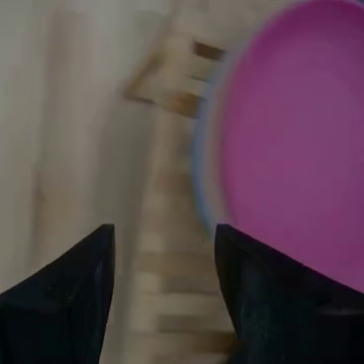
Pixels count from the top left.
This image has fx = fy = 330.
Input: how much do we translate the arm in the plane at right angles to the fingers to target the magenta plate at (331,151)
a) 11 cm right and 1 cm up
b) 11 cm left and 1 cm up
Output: a) 11 cm right and 1 cm up
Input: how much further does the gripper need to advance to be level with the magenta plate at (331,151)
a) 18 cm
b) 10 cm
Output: b) 10 cm
